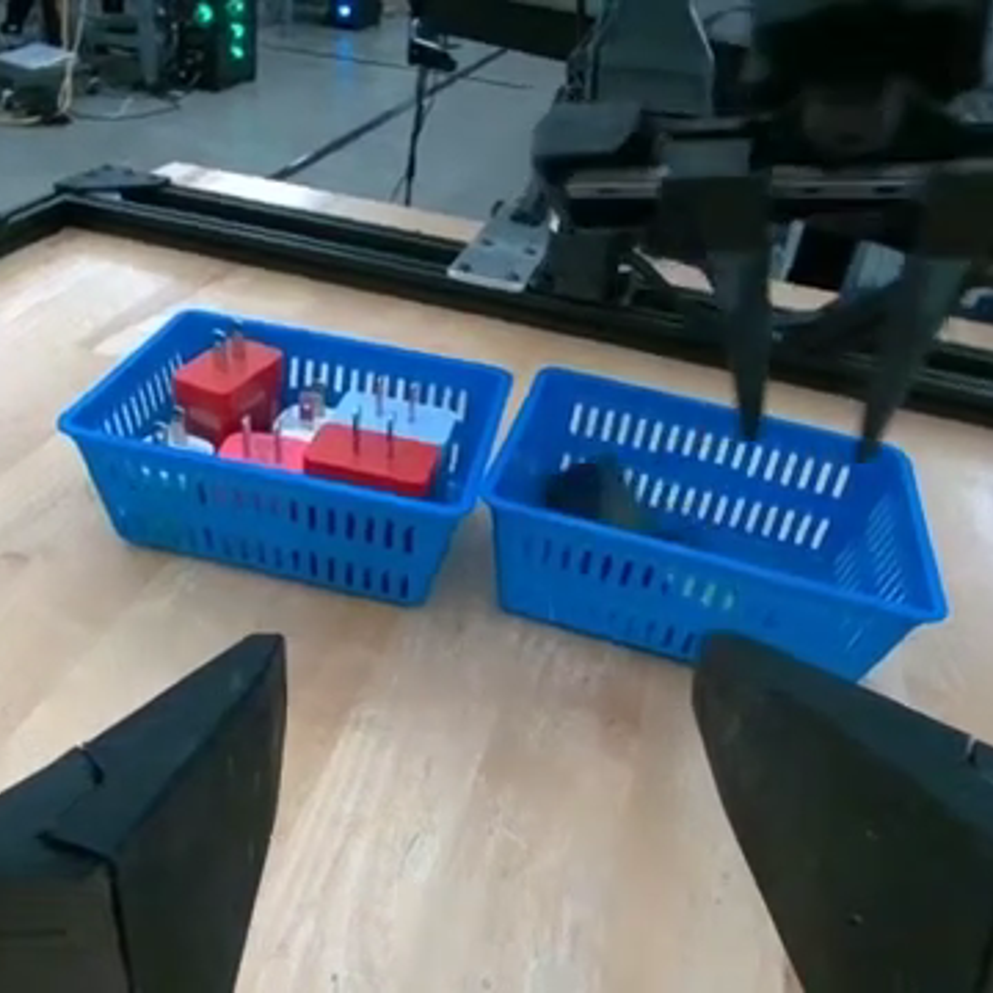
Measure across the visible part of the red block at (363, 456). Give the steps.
Actual size ≈ 4.6 cm
Endpoints: (309, 445), (433, 472)
Size in the image = √((433 - 309)² + (472 - 445)²) = 127 px
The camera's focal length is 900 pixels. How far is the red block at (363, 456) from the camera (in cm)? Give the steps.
Depth = focal length · actual size / size in the image = 900 · 4.6 / 127 = 32.6 cm
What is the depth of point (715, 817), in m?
0.274
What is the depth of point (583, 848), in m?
0.262
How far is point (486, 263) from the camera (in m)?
0.577
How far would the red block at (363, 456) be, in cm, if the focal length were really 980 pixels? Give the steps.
Depth = focal length · actual size / size in the image = 980 · 4.6 / 127 = 35.5 cm
